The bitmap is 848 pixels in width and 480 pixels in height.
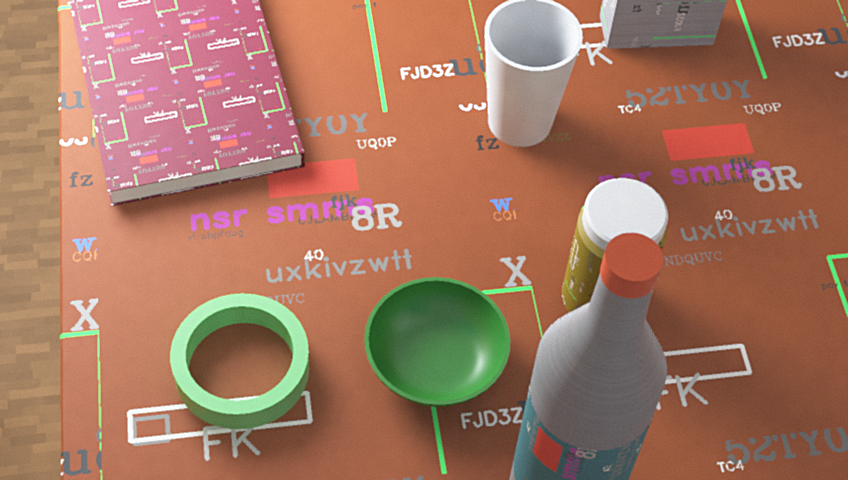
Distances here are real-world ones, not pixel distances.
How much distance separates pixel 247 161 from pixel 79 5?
21.7 cm

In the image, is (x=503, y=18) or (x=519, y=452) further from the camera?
(x=503, y=18)

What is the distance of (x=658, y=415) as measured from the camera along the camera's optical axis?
1023 mm

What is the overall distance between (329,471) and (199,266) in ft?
0.639

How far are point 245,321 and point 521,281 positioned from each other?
20.9 centimetres

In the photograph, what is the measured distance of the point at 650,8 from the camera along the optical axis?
1174 mm

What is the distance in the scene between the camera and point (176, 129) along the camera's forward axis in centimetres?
112.3

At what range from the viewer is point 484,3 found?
4.055 ft

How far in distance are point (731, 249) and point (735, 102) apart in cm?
14.7

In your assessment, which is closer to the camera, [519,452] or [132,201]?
[519,452]

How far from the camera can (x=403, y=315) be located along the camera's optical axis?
3.438ft

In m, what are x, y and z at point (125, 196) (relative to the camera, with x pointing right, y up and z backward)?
(-0.230, 0.033, -1.102)

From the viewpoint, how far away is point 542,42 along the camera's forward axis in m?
1.125

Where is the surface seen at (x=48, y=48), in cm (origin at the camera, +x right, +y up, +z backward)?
(-63.2, 32.2, -241.1)

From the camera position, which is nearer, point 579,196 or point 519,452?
point 519,452

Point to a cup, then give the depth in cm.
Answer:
[523,88], 107.9 cm

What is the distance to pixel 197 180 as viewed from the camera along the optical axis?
1.111m

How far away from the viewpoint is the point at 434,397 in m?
1.015
